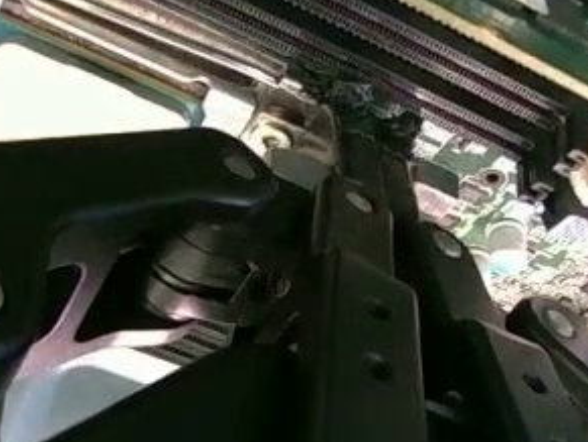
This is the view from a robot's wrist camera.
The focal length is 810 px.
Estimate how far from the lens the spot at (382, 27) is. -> About 134 mm
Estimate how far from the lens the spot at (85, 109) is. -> About 156 mm
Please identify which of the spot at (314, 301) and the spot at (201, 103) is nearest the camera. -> The spot at (314, 301)
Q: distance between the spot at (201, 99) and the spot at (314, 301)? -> About 72 mm
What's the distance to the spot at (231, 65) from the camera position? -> About 147 mm
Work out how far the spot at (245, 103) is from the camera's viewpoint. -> About 150 mm
